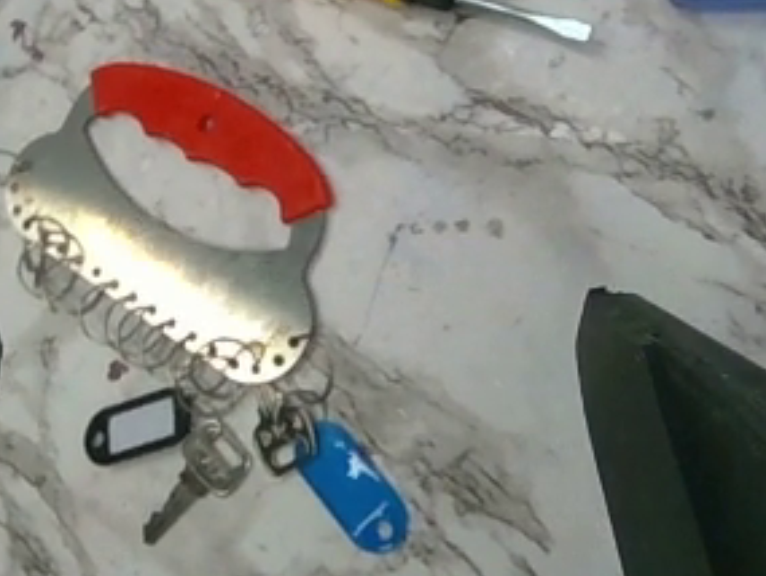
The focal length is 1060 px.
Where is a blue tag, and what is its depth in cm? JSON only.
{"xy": [342, 472], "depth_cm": 35.3}
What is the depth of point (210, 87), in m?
0.400
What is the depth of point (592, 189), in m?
0.335
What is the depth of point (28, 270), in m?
0.423
